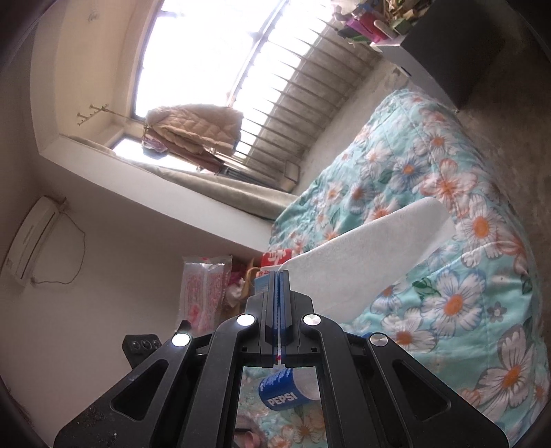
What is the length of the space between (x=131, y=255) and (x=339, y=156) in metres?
1.59

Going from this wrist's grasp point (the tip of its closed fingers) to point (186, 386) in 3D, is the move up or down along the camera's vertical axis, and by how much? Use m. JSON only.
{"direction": "down", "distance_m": 0.017}

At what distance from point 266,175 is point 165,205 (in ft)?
4.68

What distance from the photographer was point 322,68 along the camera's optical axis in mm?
1578

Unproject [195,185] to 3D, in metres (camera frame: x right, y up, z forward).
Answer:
(-0.625, 0.295, 1.421)

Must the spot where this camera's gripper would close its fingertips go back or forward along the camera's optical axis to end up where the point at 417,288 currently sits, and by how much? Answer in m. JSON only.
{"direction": "forward", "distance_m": 0.043}

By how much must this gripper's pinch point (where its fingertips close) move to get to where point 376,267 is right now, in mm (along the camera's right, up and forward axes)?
(73, 5, 22)

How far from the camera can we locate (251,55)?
150.2cm

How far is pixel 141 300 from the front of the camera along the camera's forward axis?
1226 millimetres

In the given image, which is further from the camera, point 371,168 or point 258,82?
point 258,82

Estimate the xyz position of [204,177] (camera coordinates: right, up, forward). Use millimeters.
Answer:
(-581, 374, 1498)

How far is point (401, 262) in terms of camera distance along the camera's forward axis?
0.15 m

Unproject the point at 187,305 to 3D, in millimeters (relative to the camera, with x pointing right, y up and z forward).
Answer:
(-144, -121, 287)

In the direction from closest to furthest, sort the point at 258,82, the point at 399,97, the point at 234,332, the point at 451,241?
the point at 234,332, the point at 451,241, the point at 399,97, the point at 258,82

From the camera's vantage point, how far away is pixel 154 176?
51.30 inches

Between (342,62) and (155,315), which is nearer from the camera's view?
(155,315)

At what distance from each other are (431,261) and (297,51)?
6.923 feet

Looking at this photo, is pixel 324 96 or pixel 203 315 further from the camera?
pixel 324 96

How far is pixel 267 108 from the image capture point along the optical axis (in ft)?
6.44

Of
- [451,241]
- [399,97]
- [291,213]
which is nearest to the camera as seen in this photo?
[451,241]

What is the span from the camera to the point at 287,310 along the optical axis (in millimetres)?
87

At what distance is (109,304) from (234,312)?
0.94 m

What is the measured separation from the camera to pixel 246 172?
1.92 metres

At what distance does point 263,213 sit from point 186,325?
133.7cm

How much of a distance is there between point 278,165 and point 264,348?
8.459 ft

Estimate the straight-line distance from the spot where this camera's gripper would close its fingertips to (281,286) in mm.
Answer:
24

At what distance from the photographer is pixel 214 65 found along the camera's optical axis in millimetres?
1696
